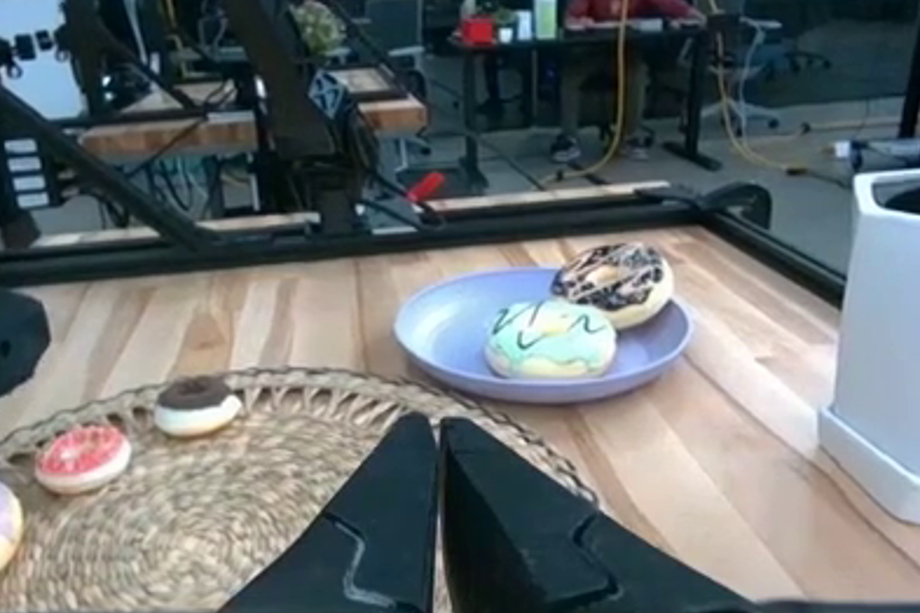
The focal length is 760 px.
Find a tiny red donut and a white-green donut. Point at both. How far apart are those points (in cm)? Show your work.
Tiny red donut: pixel (85, 459), depth ~ 40.2 cm
White-green donut: pixel (553, 340), depth ~ 46.8 cm
Offset in the image plane ~ 27.0 cm
Depth offset = 46.8 - 40.2 = 6.6 cm
Straight-line distance = sqrt(offset in the image plane**2 + depth offset**2) = sqrt(27.0**2 + 6.6**2) = 27.8 cm
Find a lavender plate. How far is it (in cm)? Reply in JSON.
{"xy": [443, 319], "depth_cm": 56.9}
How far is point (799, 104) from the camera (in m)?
3.962
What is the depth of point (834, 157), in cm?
378.5
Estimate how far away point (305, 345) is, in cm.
57.1
